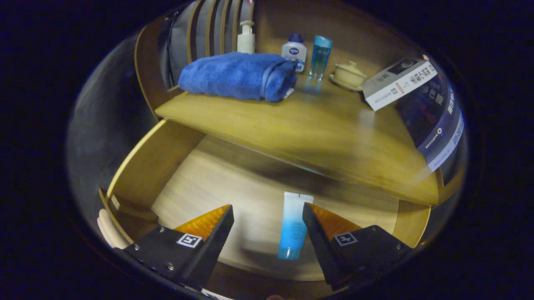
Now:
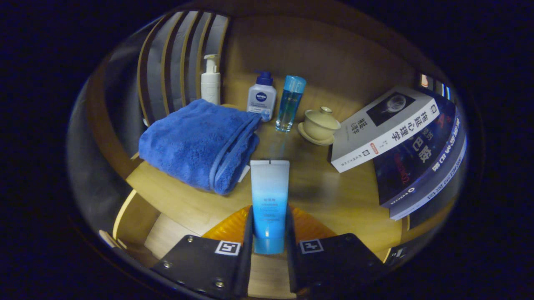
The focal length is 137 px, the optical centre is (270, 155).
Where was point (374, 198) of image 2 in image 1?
[409, 140]
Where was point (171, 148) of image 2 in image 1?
[221, 64]
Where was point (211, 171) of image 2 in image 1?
[266, 73]
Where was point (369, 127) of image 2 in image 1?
[391, 76]
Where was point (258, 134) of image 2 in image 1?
[294, 78]
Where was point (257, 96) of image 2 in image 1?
[290, 50]
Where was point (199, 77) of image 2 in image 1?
[236, 37]
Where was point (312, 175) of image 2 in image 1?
[351, 106]
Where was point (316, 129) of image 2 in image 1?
[347, 75]
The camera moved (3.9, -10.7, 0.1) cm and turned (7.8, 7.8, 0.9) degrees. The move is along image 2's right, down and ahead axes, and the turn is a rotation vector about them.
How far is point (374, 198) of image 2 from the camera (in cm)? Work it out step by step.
Same point in image 1: (409, 140)
Lens distortion: too large to triangulate
Depth ≈ 18.8 cm
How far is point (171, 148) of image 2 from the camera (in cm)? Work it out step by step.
Same point in image 1: (221, 64)
Lens distortion: too large to triangulate
Depth ≈ 13.6 cm
